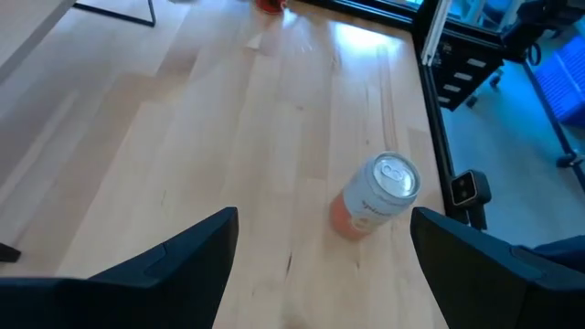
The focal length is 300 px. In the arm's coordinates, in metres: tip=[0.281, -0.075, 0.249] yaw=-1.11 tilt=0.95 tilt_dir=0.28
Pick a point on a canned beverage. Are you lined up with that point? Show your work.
Canned beverage: pixel (378, 193)
Spot straight below the gripper: (247, 310)
Error right in the picture ~ 0.109 m
Error up in the picture ~ 0.096 m
Picture right, in the arm's axes = (cos(yaw), sin(yaw)) = (cos(-1.11), sin(-1.11)) = (0.445, -0.896)
Picture up, in the arm's axes = (-sin(yaw), cos(yaw)) = (0.896, 0.445)
Move = error right * picture right + error up * picture up = 0.109 * (0.445, -0.896) + 0.096 * (0.896, 0.445) = (0.135, -0.055) m
New position = tip + move = (0.281, -0.075) + (0.135, -0.055) = (0.416, -0.130) m
Distance to move = sqrt(0.135**2 + (-0.055)**2) = 0.146 m
Lined up (within 0.02 m)? 0.146 >= 0.02, so no
